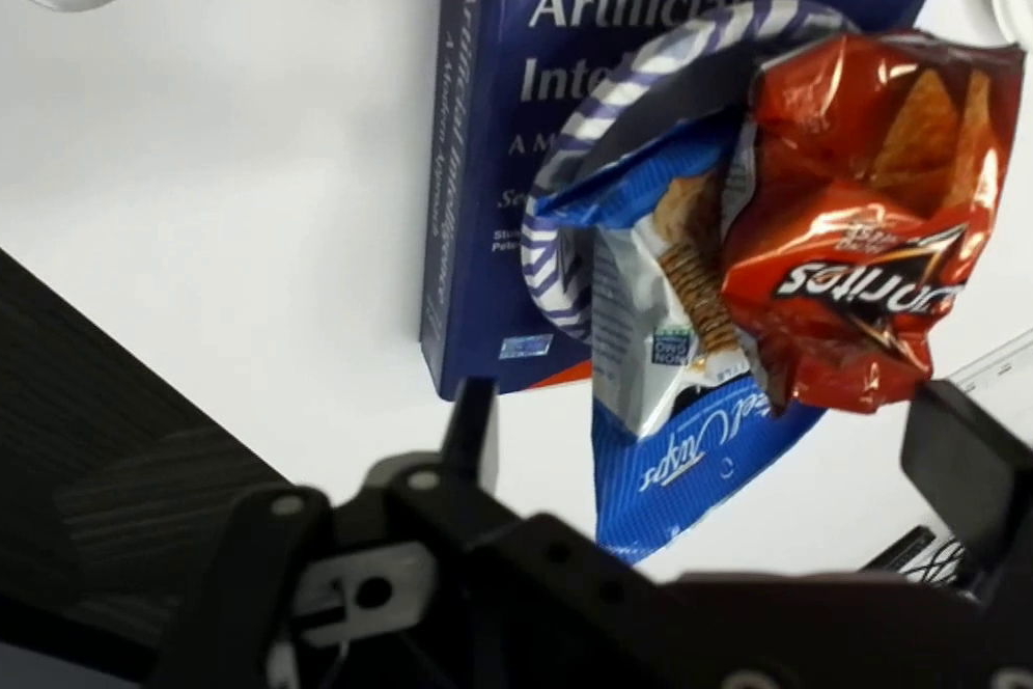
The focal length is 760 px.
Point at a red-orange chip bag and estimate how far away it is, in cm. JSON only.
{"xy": [878, 132], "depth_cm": 24.0}
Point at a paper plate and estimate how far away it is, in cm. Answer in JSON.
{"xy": [686, 78], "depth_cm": 24.9}
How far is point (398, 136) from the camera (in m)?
0.305
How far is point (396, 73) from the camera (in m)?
0.286
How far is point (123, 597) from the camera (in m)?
1.647
